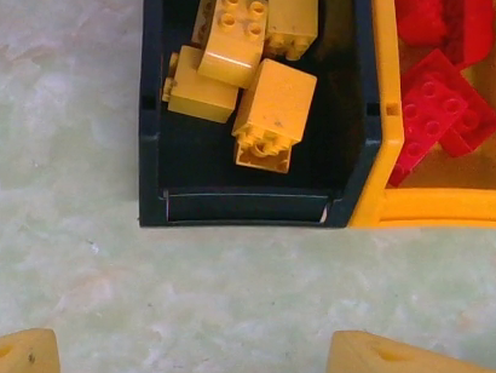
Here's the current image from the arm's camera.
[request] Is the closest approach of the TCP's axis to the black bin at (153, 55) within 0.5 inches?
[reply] no
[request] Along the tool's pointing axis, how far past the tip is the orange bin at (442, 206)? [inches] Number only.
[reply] 6.4
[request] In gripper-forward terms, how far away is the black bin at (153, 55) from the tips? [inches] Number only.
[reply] 6.3
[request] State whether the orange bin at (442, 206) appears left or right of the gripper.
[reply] right
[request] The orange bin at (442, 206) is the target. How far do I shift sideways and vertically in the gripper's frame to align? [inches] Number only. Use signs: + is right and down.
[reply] [5.6, 3.0]
